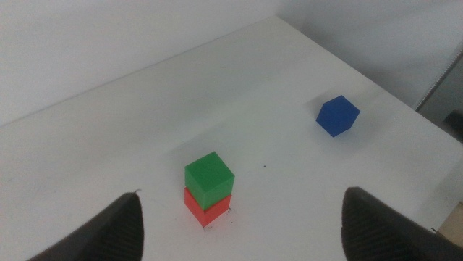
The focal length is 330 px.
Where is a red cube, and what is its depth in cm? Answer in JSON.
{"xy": [205, 217], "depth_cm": 48.1}
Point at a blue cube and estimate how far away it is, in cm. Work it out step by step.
Location: (338, 115)
Edge pixels: (324, 129), (350, 102)
Size in pixels = √((350 - 324)² + (129 - 102)²) = 37 px
Physical size ≈ 7.2 cm
Depth = focal length × physical size / size in pixels = 330 × 7.2 / 37 = 64.2 cm
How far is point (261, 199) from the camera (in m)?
0.552
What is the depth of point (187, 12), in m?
0.714
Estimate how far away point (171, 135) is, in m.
0.631
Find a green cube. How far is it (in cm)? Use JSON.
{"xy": [210, 175], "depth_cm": 43.6}
